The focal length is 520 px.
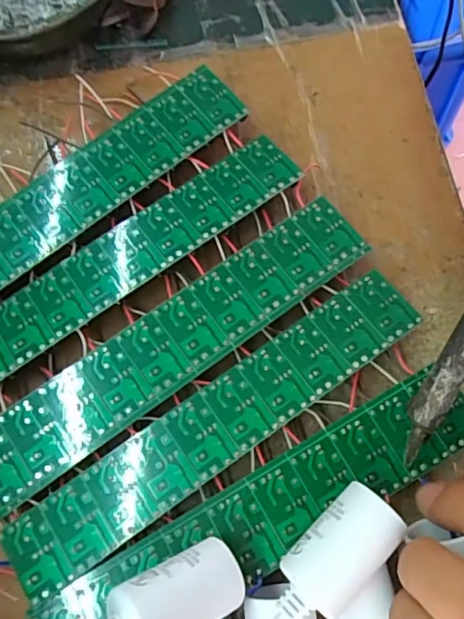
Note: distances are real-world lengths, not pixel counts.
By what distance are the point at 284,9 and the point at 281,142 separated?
0.307 ft

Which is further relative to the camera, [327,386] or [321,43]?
[321,43]

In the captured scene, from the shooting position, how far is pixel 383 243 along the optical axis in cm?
26.6

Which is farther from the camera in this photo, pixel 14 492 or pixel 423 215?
pixel 423 215

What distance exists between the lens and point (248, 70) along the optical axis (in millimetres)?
309

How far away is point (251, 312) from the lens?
24.1cm

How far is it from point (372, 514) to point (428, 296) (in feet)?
0.394

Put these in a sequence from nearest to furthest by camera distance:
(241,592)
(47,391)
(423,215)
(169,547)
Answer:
(241,592) < (169,547) < (47,391) < (423,215)

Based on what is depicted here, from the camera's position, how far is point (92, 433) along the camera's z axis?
228 mm

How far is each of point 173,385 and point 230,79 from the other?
0.184 m

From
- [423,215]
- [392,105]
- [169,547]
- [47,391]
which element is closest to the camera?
[169,547]

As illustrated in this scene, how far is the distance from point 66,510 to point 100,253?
11.8 centimetres

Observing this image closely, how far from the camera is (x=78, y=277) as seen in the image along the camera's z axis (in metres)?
0.253

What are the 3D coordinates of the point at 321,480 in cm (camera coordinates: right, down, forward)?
(3.9, 7.4, 21.4)

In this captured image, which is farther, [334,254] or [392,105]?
[392,105]

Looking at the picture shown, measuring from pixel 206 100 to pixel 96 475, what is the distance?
0.195 meters

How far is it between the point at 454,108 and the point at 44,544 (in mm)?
1183

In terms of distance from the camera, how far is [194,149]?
0.894 ft

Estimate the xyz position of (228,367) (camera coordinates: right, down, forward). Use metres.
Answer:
(-0.001, 0.027, 0.236)

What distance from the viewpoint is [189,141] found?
27.3 cm

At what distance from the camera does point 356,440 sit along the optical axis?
0.718ft

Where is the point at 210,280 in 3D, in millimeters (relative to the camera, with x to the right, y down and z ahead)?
(-9, -13, 248)

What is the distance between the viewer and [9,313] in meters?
0.251
